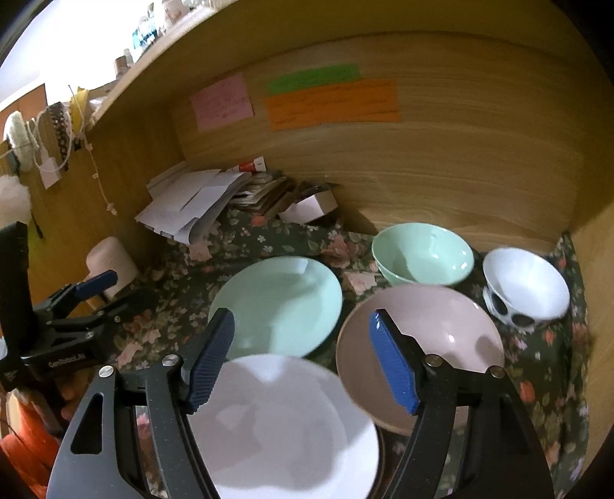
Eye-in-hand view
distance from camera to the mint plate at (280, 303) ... 0.32 m.
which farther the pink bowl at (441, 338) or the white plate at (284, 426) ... The pink bowl.
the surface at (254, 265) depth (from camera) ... 0.37 m.
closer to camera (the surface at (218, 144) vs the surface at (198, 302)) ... The surface at (198, 302).
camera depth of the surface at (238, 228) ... 0.34 m.
